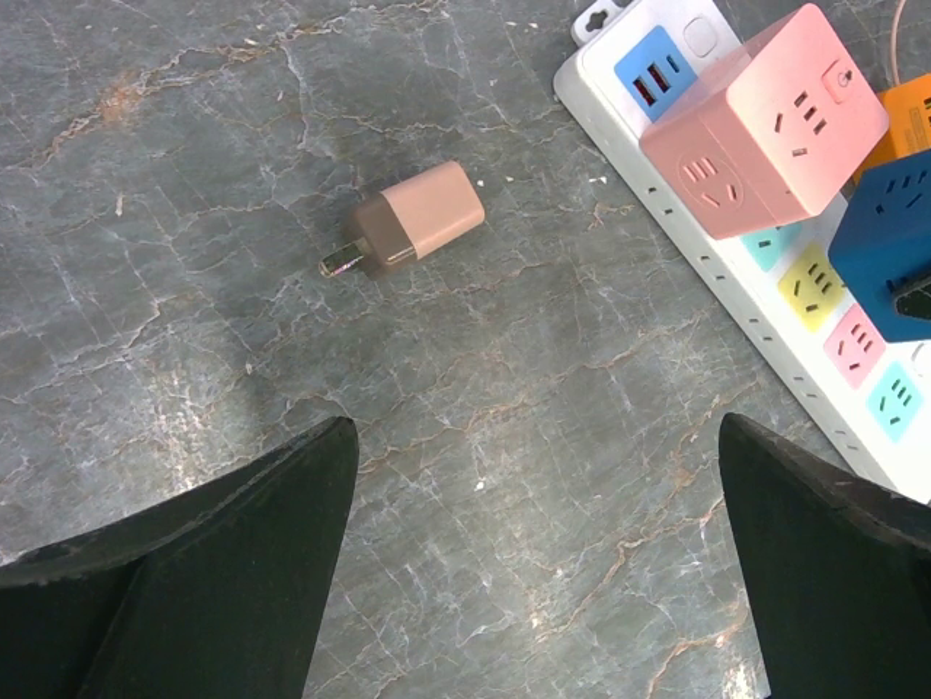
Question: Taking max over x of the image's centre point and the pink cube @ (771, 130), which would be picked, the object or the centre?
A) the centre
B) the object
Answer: B

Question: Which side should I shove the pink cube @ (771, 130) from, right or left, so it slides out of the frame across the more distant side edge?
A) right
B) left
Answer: A

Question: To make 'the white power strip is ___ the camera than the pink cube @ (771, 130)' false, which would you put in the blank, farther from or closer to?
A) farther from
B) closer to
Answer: B

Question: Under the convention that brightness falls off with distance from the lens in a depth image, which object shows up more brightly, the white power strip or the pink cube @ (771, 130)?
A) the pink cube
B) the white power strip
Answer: A

